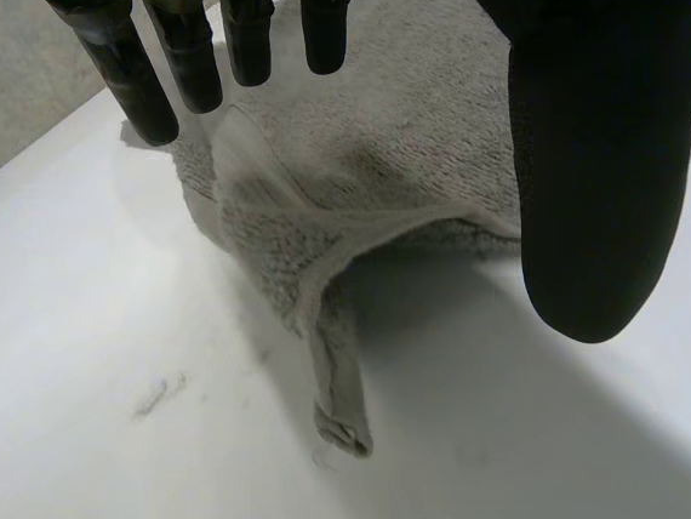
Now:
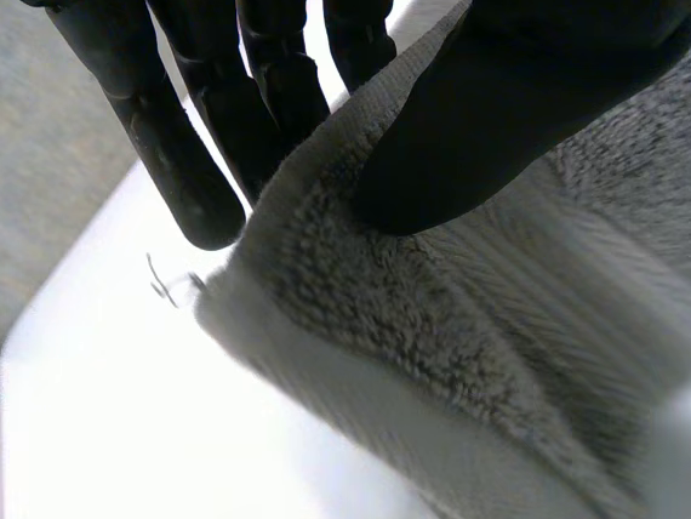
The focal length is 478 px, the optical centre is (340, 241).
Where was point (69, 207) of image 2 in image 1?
[31, 111]
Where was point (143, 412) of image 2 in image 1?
[8, 293]
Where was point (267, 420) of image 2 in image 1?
[93, 310]
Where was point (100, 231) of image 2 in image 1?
[52, 138]
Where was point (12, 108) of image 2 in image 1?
out of view
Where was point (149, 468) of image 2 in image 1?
out of view
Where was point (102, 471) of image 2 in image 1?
out of view
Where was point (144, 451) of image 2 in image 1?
out of view
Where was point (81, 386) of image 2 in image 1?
out of view
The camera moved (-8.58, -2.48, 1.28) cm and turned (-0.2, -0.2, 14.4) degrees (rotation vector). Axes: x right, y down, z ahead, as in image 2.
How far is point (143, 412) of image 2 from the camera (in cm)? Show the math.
In image 1: (8, 293)
Lens distortion: small
Without the rotation = (8, 293) rotated by (0.2, 0.2, -14.4) degrees = (34, 372)
Shift in x = 34 − 143 = -109 px
Pixels from centre = 34 − 340 = -306 px
Depth = (focal length × move right − pixels from centre × move ahead) ÷ shift = (478 × (-8.58) − (-306) × 1.28) ÷ (-109) = (-4101.24 − (-391.68)) ÷ (-109) = -3709.56 ÷ (-109) = 34.0 cm
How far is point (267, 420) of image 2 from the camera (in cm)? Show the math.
In image 1: (93, 310)
Lens distortion: small
Without the rotation = (93, 310) rotated by (0.2, 0.2, -14.4) degrees = (120, 367)
Shift in x = 120 − 267 = -147 px
Pixels from centre = 120 − 340 = -220 px
Depth = (focal length × move right − pixels from centre × move ahead) ÷ shift = (478 × (-8.58) − (-220) × 1.28) ÷ (-147) = (-4101.24 − (-281.6)) ÷ (-147) = -3819.64 ÷ (-147) = 26.0 cm
